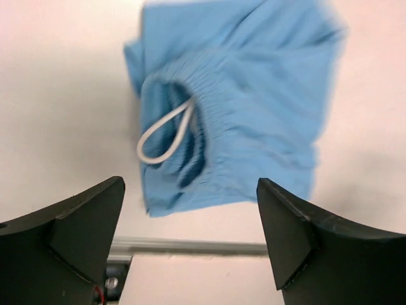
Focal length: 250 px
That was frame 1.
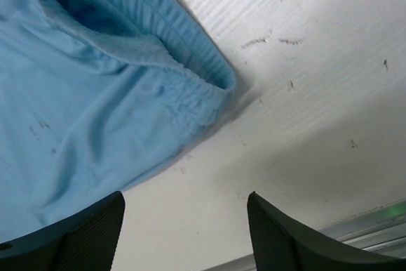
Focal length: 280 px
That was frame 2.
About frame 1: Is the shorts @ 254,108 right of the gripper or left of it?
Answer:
right
